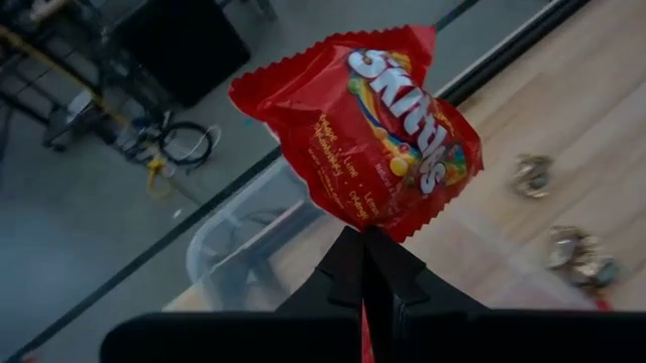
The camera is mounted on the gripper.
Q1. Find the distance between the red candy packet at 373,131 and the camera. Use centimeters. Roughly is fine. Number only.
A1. 10

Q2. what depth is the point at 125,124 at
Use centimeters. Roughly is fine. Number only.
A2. 249

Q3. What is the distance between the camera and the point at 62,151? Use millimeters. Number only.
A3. 2776

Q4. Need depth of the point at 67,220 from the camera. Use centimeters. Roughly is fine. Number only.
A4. 222

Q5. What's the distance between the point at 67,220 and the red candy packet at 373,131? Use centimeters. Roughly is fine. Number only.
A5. 279

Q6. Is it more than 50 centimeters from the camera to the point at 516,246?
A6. No.

